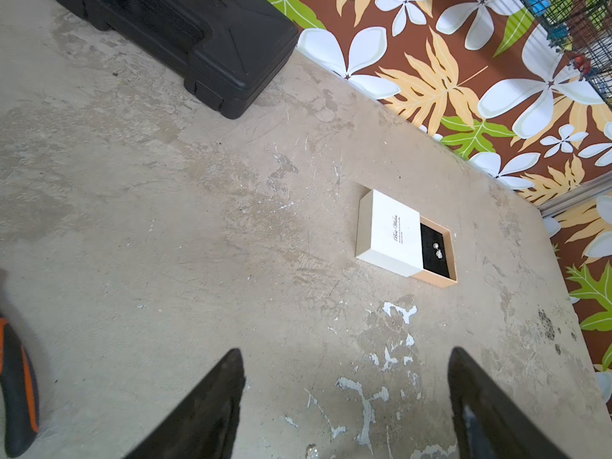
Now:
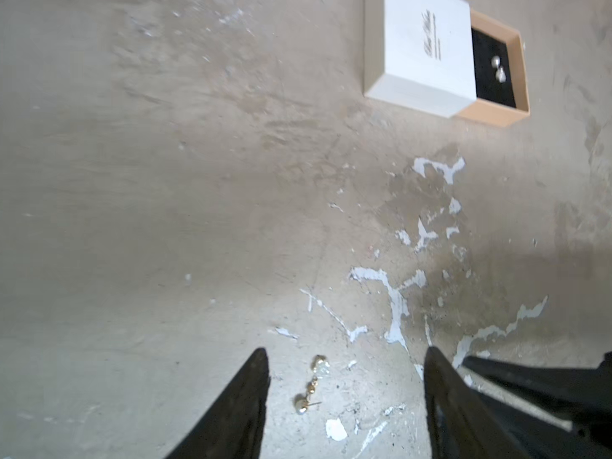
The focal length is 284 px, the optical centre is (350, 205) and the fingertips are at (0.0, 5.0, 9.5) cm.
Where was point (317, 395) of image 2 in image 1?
out of view
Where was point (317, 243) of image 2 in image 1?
[318, 354]
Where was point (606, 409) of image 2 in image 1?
out of view
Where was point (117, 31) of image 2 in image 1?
[229, 209]
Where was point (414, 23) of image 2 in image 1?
[388, 222]
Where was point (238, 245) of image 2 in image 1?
[270, 348]
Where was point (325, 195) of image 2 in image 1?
[327, 320]
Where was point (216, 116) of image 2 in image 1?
[270, 261]
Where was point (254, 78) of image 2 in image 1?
[294, 240]
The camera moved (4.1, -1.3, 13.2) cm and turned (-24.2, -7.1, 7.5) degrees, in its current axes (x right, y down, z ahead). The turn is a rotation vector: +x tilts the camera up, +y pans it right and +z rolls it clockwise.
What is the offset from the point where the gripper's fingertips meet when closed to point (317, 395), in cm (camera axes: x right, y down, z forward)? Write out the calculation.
Match in image 1: out of view, so can't triangulate
Depth by eye ≈ 19.0 cm
Right of the camera ≈ -2.2 cm
Down from the camera ≈ 11.9 cm
Offset = (right, down, depth) - fingertips = (-2.2, 11.9, 19.0) - (0.0, 5.0, 9.5) = (-2.2, 6.9, 9.5) cm
Between the fingers? no
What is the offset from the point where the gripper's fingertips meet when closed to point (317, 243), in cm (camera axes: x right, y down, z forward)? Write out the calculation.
Match in image 1: (318, 354)
Lens distortion: small
Without the rotation = (318, 354) rotated by (24.2, 7.1, -7.5) degrees = (365, 223)
Disparity in x = 365 - 317 = 48 px
Pixels from centre = 365 - 350 = 15 px
Depth = (focal length * move right - pixels from centre * move ahead) / disparity = (284 * 4.1 - 15 * 13.2) / 48 = (1164.4 - 198) / 48 = 966.4 / 48 = 20.1 cm
Right of the camera ≈ -2.3 cm
Down from the camera ≈ 2.5 cm
Offset = (right, down, depth) - fingertips = (-2.3, 2.5, 20.1) - (0.0, 5.0, 9.5) = (-2.3, -2.5, 10.6) cm
Between the fingers? no
